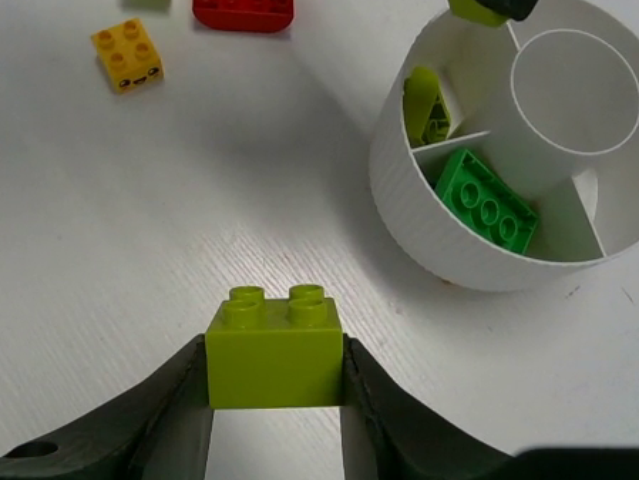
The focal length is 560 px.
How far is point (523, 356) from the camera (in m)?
0.342
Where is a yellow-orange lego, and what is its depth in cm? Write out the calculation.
Location: (133, 63)
Endpoints: (104, 65), (152, 45)
Span in the image = √((152 − 104)² + (65 − 45)²) = 52 px
True span ≈ 3.1 cm
Depth = focal length × true span / span in the image = 560 × 3.1 / 52 = 33.4 cm
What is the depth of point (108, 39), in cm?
33.3
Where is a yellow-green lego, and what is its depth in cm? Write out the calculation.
Location: (275, 351)
Endpoints: (205, 348), (342, 345)
Span in the image = √((342 − 205)² + (348 − 345)²) = 137 px
True span ≈ 3.1 cm
Depth = focal length × true span / span in the image = 560 × 3.1 / 137 = 12.7 cm
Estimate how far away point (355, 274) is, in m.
0.340
